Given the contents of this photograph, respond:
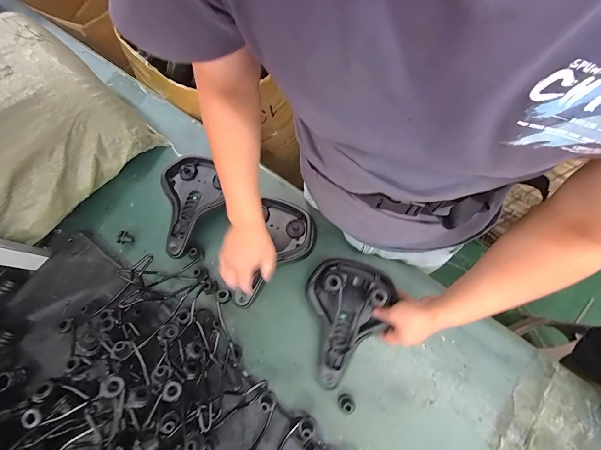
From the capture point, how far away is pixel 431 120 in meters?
0.214

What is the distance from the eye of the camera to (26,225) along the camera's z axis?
610mm

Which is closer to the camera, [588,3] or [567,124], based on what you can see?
[588,3]

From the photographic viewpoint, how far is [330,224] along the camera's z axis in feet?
2.240

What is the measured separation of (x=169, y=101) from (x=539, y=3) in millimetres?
909

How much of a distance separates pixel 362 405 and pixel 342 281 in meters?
0.268

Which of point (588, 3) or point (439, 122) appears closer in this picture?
point (588, 3)

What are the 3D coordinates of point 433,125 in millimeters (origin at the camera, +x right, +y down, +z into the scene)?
(104, -78, 217)

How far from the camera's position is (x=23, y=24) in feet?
2.187

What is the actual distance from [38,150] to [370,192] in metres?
0.692

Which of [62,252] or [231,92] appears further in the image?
[62,252]

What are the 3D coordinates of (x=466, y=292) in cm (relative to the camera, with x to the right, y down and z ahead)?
(23.3, 9.5, 38.8)

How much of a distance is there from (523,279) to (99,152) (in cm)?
86.5

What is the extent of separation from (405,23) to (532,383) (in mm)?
714

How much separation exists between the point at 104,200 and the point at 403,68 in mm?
788

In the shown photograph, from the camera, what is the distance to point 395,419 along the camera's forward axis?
55.0 centimetres

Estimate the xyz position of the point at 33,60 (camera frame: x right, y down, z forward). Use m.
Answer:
(-0.598, -0.369, 0.620)

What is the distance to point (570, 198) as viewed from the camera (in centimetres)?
30.0

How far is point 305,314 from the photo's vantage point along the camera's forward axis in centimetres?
63.3

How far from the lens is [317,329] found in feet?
2.039

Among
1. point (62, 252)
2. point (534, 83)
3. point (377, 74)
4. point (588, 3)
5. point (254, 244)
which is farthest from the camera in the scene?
point (62, 252)

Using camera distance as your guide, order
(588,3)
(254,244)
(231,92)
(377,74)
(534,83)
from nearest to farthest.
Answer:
1. (588,3)
2. (534,83)
3. (377,74)
4. (231,92)
5. (254,244)

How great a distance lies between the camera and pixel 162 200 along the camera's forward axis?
75.5 cm
